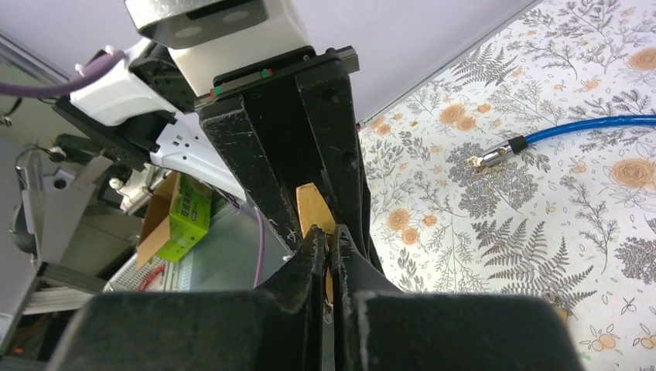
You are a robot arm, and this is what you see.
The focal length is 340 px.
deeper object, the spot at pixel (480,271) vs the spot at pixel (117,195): spot at pixel (117,195)
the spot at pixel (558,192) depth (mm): 428
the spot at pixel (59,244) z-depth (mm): 2083
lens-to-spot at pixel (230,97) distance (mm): 145
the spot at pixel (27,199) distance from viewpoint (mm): 579
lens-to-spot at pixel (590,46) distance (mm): 508
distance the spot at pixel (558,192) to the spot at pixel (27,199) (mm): 838
